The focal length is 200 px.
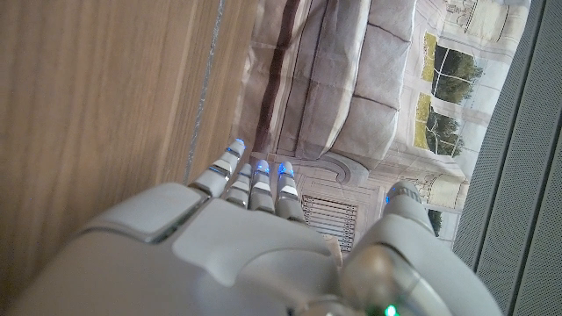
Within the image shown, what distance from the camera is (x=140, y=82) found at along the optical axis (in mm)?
163

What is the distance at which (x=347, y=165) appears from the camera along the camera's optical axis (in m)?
0.59

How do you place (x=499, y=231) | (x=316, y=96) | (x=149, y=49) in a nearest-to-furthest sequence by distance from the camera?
(x=149, y=49)
(x=316, y=96)
(x=499, y=231)

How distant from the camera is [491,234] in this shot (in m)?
1.15

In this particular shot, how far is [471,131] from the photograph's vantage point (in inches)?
25.62

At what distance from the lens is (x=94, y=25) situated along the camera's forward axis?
0.12 m

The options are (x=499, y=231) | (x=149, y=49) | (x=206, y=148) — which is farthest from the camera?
(x=499, y=231)

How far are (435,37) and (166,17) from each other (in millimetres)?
775

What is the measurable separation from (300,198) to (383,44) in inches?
18.43

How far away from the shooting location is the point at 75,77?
112mm

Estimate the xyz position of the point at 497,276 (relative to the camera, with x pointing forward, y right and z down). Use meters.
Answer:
(1.092, 1.183, 0.569)

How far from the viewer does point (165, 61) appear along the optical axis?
191 millimetres

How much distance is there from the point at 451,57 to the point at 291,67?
1.775 feet

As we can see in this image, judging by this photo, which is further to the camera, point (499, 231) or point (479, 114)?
point (499, 231)

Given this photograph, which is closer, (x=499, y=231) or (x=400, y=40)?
(x=400, y=40)

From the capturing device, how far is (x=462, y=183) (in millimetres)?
662

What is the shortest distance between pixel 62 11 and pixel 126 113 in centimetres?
6.8

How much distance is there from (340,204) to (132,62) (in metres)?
0.59

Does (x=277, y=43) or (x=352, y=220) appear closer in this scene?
(x=277, y=43)

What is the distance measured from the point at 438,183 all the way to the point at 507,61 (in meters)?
0.41

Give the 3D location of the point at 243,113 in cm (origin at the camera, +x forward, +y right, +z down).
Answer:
(54.7, -11.3, -13.2)

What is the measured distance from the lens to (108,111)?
139 mm

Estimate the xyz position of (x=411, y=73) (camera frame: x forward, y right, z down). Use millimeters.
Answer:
(570, 369, -246)
